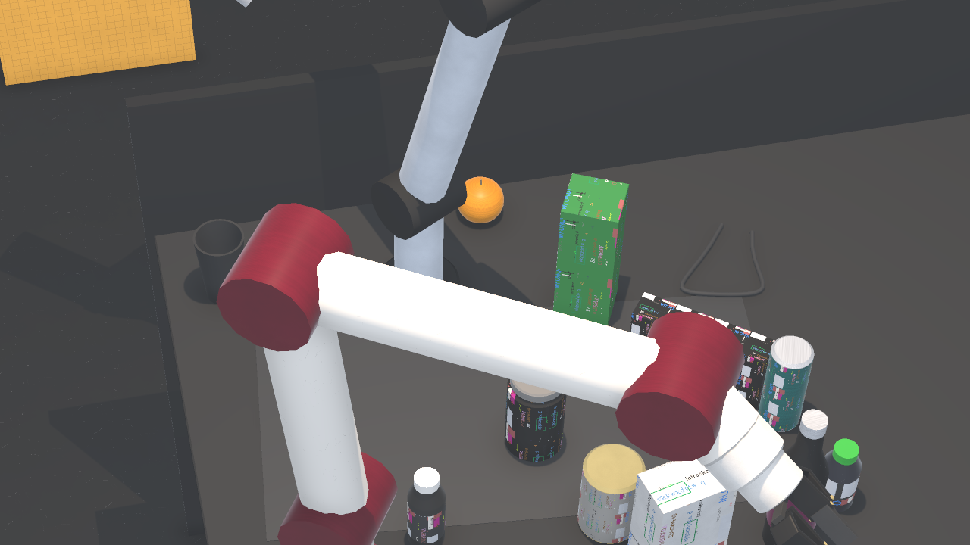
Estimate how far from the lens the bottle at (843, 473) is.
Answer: 2.43 meters
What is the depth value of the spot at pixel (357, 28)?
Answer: 4.36 meters
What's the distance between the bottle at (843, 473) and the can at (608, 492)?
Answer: 0.29 meters
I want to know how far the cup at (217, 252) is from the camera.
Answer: 2.68 meters
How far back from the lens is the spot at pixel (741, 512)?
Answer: 2.48 meters
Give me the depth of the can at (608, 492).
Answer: 2.36 meters
